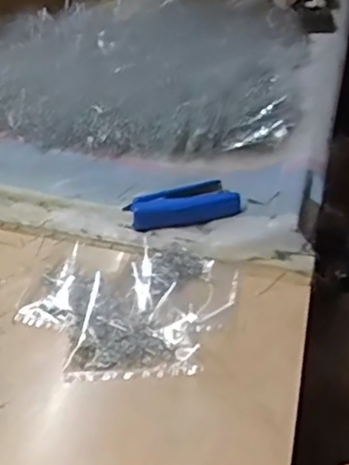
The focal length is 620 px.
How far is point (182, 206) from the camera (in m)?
0.566
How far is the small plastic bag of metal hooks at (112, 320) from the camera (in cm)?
48.9
